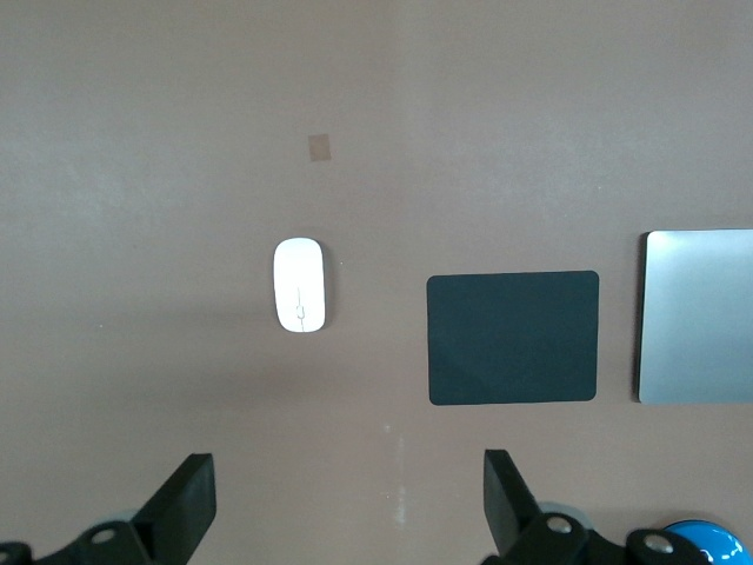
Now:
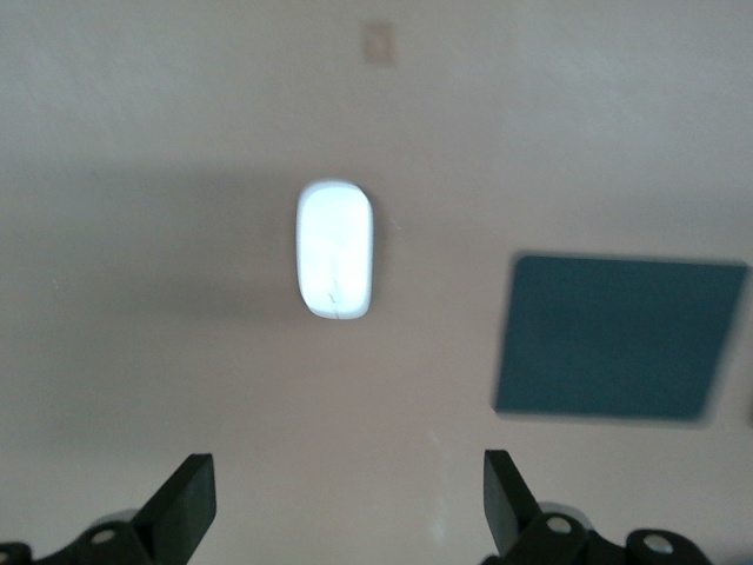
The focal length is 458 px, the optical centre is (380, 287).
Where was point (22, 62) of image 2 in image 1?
[93, 177]
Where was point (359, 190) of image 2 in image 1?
[314, 241]
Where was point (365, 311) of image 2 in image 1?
[325, 327]
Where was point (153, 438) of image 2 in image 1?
[168, 447]
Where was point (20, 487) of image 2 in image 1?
[59, 501]
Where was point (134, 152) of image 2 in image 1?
[161, 227]
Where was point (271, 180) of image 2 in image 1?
[254, 239]
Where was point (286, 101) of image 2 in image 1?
[262, 187]
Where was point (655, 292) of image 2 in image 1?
[533, 297]
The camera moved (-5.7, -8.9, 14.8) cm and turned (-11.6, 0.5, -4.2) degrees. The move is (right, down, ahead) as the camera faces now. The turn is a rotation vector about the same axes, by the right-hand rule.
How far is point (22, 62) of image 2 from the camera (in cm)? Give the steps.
In image 1: (93, 177)
Lens distortion: small
With the camera's turn undone = (93, 177) rotated by (11.6, -0.5, 4.2) degrees = (77, 48)
Disparity in x = 77 - 22 = 55 px
Pixels from centre = 77 - 380 = -303 px
Depth = (focal length * move right - pixels from centre * move ahead) / disparity = (458 * (-5.7) - (-303) * 14.8) / 55 = (-2610.6 - (-4484.4)) / 55 = 1873.8 / 55 = 34.1 cm
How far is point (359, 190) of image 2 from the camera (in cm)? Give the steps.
In image 1: (314, 241)
Lens distortion: small
With the camera's turn undone = (314, 241) rotated by (11.6, -0.5, 4.2) degrees = (314, 139)
Disparity in y = 139 - 190 = -51 px
Pixels from centre = 139 - 287 = -148 px
Depth = (focal length * move down - pixels from centre * move ahead) / disparity = (458 * (-8.9) - (-148) * 14.8) / (-51) = (-4076.2 - (-2190.4)) / (-51) = -1885.8 / (-51) = 37.0 cm
